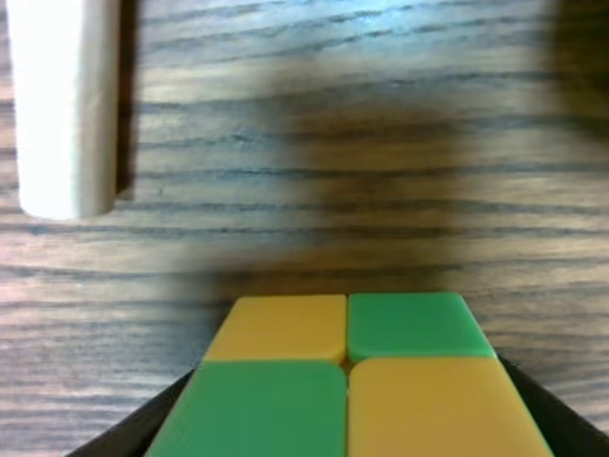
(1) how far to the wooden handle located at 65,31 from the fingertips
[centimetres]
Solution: ~8.5cm
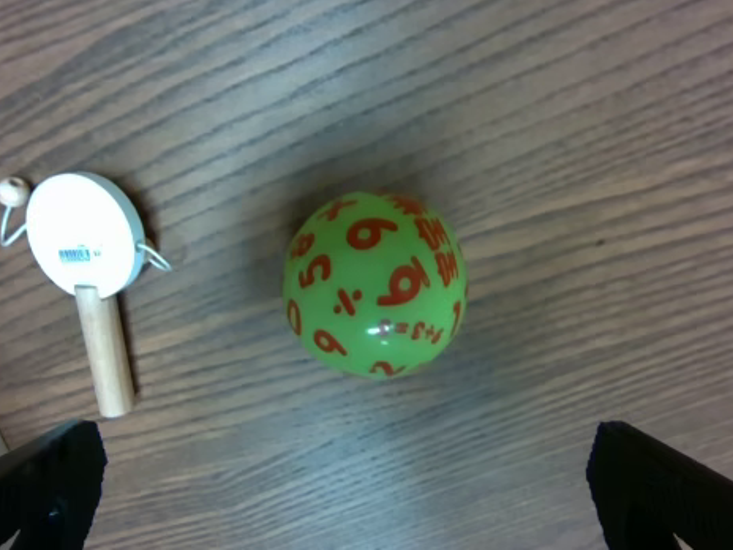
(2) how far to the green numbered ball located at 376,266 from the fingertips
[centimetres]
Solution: ~6.8cm
